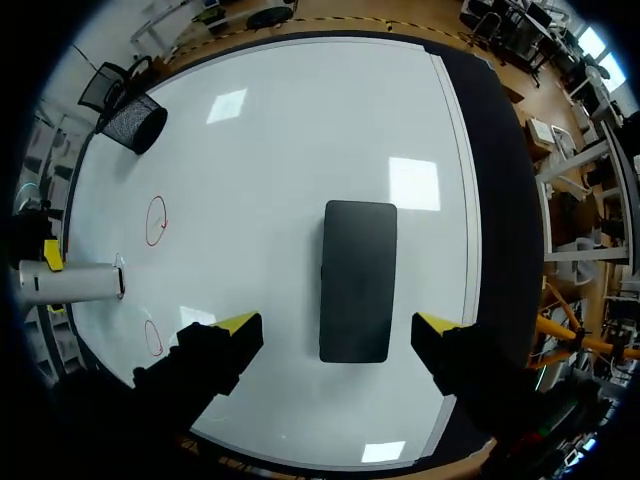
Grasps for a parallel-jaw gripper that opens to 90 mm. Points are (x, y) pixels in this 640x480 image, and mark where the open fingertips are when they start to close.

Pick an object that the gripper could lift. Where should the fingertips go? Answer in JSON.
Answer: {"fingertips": [[310, 279], [400, 281]]}

